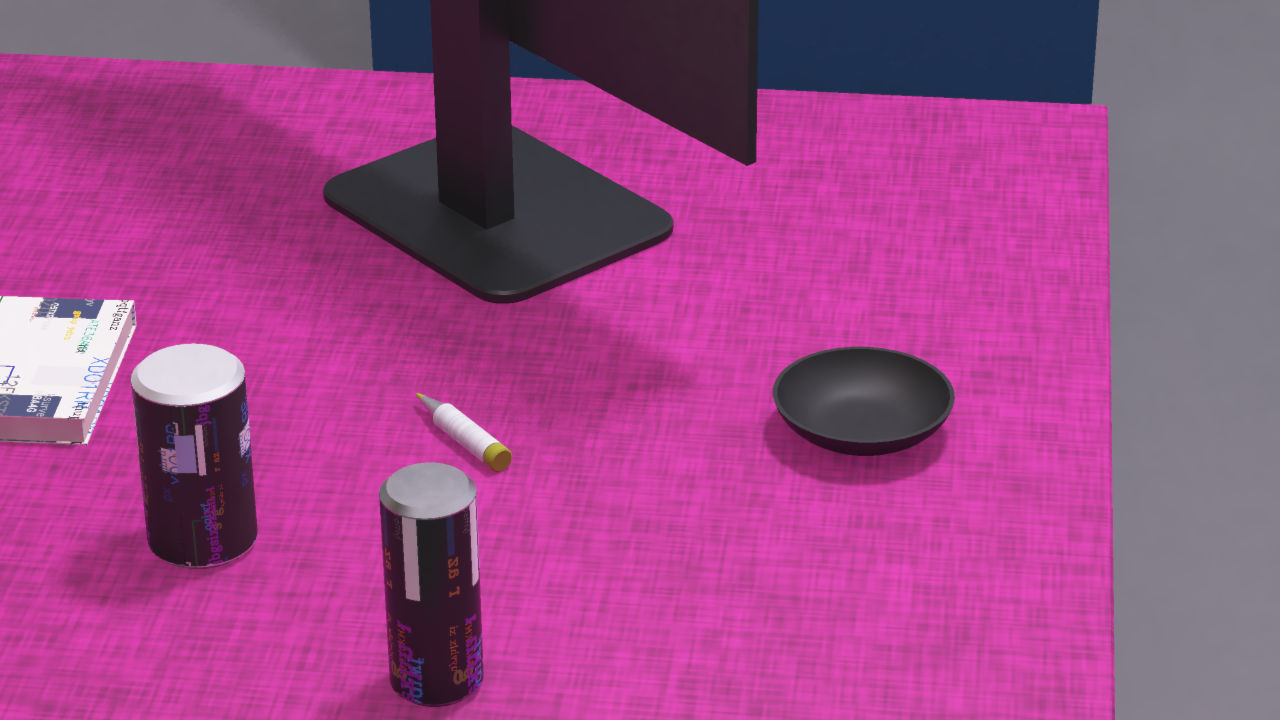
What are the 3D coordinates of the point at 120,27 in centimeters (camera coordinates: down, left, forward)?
(-41.4, 64.6, 401.7)

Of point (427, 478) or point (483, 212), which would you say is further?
point (483, 212)

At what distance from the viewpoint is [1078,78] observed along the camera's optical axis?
367.9 cm

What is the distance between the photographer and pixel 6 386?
2.065 m

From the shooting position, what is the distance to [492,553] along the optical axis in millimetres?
1936

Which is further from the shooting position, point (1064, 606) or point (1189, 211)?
point (1189, 211)

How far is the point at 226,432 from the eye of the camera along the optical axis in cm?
188.1

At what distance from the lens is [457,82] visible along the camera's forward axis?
2.223 metres

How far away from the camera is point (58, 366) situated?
208.6 cm

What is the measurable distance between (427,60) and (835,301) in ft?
5.411

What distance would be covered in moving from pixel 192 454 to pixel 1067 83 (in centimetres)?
199.0

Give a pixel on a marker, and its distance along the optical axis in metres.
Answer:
(468, 434), 2.023 metres

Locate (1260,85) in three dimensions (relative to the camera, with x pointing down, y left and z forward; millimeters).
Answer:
(-328, -742, 3859)

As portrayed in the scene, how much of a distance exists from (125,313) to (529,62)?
1.652 metres

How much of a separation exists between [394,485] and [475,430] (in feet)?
0.884

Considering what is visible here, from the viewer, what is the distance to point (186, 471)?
1.883 meters

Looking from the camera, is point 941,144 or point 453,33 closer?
point 453,33

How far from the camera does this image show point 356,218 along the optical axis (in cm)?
228.3
